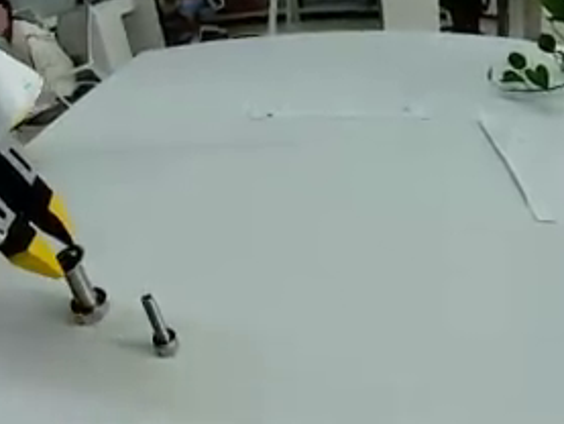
[request] How far does the camera sit from the threaded stud @ (86, 298), in millimeters? Roughly is fine. Reply in plain English.
[reply] That's 345 mm.
[request] How far does the camera sit from the surface at (231, 369), in millimeters? Roughly is fine. Reply in plain English.
[reply] That's 309 mm.
[request] How far does the camera sit from the surface at (367, 280), in millimeters? Roughly is fine. Reply in plain English.
[reply] That's 374 mm.
[request] How far does the camera sit from the surface at (66, 374), in millimeters? Roughly is fine. Reply in plain English.
[reply] That's 306 mm.
[request] How far does the camera sit from the surface at (49, 1), in millimeters? Roughly is fine. Reply in plain English.
[reply] That's 4730 mm.
[request] How far does the camera sit from the surface at (430, 304), in millimeters? Roughly is fine. Reply in plain English.
[reply] That's 346 mm.
[request] Of the surface at (339, 80) and the surface at (296, 280), which lies nearer to the camera? Reply in plain English.
[reply] Looks like the surface at (296, 280).
